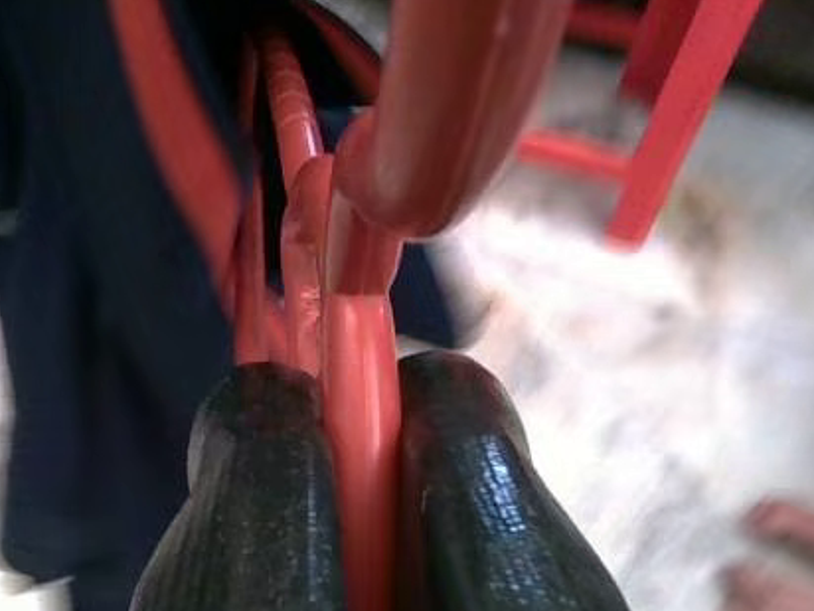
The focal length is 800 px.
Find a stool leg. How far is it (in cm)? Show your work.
Pixel: (730, 2)
Edges: (663, 88), (707, 110)
Apparent span = sqrt((707 - 663)^2 + (110 - 88)^2) = 49 px
Physical span ≈ 5.8 cm
Depth = focal length * physical span / apparent span = 800 * 5.8 / 49 = 94.7 cm
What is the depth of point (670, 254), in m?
1.14
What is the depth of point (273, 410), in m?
0.07
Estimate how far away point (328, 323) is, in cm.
8.3
